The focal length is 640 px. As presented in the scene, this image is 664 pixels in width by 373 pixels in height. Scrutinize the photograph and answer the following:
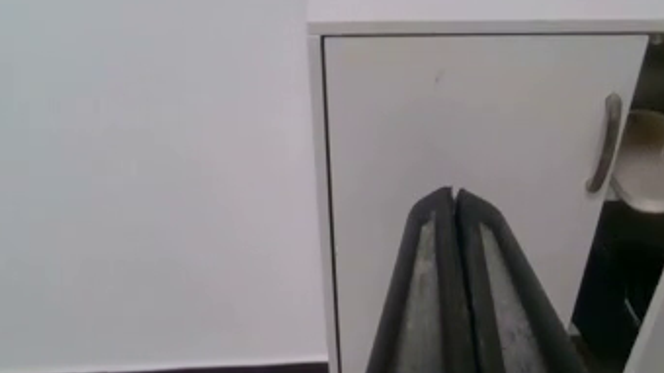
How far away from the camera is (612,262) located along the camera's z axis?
0.864 meters

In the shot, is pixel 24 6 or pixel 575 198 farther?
pixel 24 6

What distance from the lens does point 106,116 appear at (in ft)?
2.840

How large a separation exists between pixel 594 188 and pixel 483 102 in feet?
0.463

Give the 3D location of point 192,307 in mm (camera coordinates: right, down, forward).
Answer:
(-225, 198, 1058)

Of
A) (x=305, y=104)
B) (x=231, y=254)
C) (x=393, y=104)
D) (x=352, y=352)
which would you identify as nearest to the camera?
(x=393, y=104)

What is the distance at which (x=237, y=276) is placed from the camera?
1020mm

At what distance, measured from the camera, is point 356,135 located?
0.528 meters

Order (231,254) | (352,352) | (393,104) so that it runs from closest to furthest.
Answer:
(393,104) → (352,352) → (231,254)

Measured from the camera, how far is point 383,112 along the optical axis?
51.8cm

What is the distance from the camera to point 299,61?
2.650 ft

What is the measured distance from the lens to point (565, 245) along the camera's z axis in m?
0.616

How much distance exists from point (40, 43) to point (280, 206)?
35.6 centimetres

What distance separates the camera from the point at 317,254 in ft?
3.253

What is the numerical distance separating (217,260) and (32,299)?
303mm

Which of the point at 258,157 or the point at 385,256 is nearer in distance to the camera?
the point at 385,256

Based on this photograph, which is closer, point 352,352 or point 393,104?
point 393,104

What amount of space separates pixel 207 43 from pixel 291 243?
0.323 meters

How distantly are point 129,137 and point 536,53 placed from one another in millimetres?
573

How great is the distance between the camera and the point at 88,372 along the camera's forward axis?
114.0cm

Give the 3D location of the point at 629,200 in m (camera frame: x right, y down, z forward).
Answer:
(0.310, 0.013, 0.639)

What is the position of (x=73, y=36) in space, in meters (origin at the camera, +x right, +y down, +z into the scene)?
(-0.302, -0.175, 0.807)

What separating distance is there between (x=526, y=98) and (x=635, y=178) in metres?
0.234
